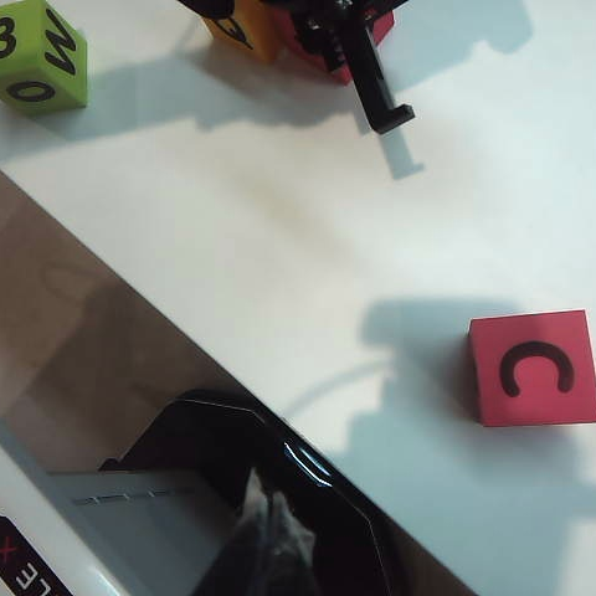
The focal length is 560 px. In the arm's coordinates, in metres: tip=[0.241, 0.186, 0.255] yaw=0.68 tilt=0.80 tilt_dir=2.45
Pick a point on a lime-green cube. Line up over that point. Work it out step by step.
Lime-green cube: at (31, 55)
Spot straight below the gripper: (394, 458)
Gap right in the picture ≈ -0.220 m
Gap up in the picture ≈ 0.242 m
Picture right, in the arm's axes = (cos(yaw), sin(yaw)) = (cos(0.68), sin(0.68)) = (0.778, 0.629)
Picture up, in the arm's axes = (-sin(yaw), cos(yaw)) = (-0.629, 0.778)
Move = gap right · picture right + gap up · picture up = -0.220 · (0.778, 0.629) + 0.242 · (-0.629, 0.778) = (-0.323, 0.050) m
New position = tip + move = (0.241, 0.186) + (-0.323, 0.050) = (-0.082, 0.236) m
Length of the move = √((-0.323)² + 0.050²) = 0.327 m
Lined up before the move (within 0.02 m)? 0.327 ≥ 0.02, so no
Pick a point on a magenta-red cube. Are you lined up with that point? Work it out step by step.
Magenta-red cube: at (533, 359)
Spot straight below the gripper: (394, 458)
Gap right in the picture ≈ 0.068 m
Gap up in the picture ≈ 0.048 m
Picture right, in the arm's axes = (cos(yaw), sin(yaw)) = (cos(0.68), sin(0.68)) = (0.778, 0.629)
Picture up, in the arm's axes = (-sin(yaw), cos(yaw)) = (-0.629, 0.778)
Move = gap right · picture right + gap up · picture up = 0.068 · (0.778, 0.629) + 0.048 · (-0.629, 0.778) = (0.023, 0.080) m
New position = tip + move = (0.241, 0.186) + (0.023, 0.080) = (0.264, 0.266) m
Length of the move = √(0.023² + 0.080²) = 0.083 m
Lined up (within 0.02 m)? 0.083 ≥ 0.02, so no
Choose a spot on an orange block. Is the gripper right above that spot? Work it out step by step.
Orange block: at (248, 30)
Spot straight below the gripper: (394, 458)
Gap right in the picture ≈ -0.080 m
Gap up in the picture ≈ 0.249 m
Picture right, in the arm's axes = (cos(yaw), sin(yaw)) = (cos(0.68), sin(0.68)) = (0.778, 0.629)
Picture up, in the arm's axes = (-sin(yaw), cos(yaw)) = (-0.629, 0.778)
Move = gap right · picture right + gap up · picture up = -0.080 · (0.778, 0.629) + 0.249 · (-0.629, 0.778) = (-0.219, 0.143) m
New position = tip + move = (0.241, 0.186) + (-0.219, 0.143) = (0.022, 0.329) m
Length of the move = √((-0.219)² + 0.143²) = 0.262 m
Lined up (within 0.02 m)? 0.262 ≥ 0.02, so no
